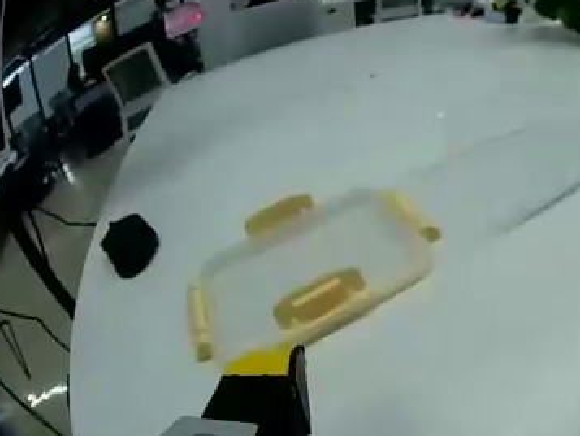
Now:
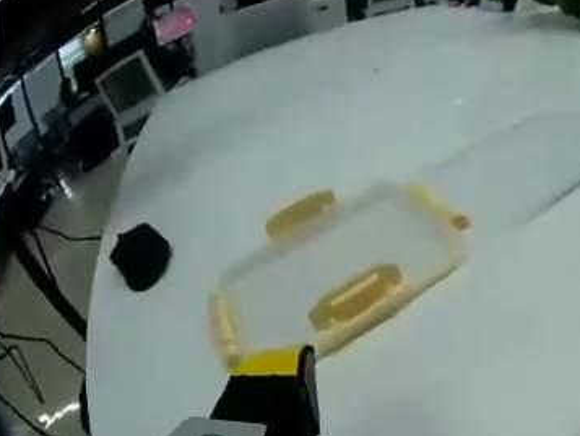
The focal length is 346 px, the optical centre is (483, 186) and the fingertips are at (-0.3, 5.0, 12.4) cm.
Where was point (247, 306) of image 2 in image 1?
[223, 299]
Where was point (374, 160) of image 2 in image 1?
[358, 165]
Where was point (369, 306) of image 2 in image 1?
[332, 309]
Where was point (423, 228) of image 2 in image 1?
[394, 236]
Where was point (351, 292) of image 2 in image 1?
[312, 294]
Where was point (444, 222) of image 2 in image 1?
[414, 232]
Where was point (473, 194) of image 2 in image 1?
[449, 204]
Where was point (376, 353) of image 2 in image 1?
[340, 354]
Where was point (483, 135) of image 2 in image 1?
[468, 144]
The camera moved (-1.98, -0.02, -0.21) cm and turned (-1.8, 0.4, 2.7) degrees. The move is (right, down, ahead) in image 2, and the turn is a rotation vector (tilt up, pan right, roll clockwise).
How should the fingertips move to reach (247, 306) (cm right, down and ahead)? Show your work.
In image 1: (223, 299)
Lens distortion: too large to triangulate
Depth ≈ 19.2 cm
Right of the camera ≈ -16.7 cm
Down from the camera ≈ 8.5 cm
Offset = (right, down, depth) - fingertips = (-16.7, 8.5, 19.2) - (-0.3, 5.0, 12.4) = (-16.4, 3.5, 6.8) cm
Is that point where the fingertips would close? no
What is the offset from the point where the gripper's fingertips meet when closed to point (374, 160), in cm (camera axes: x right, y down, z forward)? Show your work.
In image 1: (358, 165)
Lens distortion: too large to triangulate
Depth ≈ 33.2 cm
Right of the camera ≈ -10.8 cm
Down from the camera ≈ -2.6 cm
Offset = (right, down, depth) - fingertips = (-10.8, -2.6, 33.2) - (-0.3, 5.0, 12.4) = (-10.5, -7.6, 20.8) cm
Is that point where the fingertips would close? no
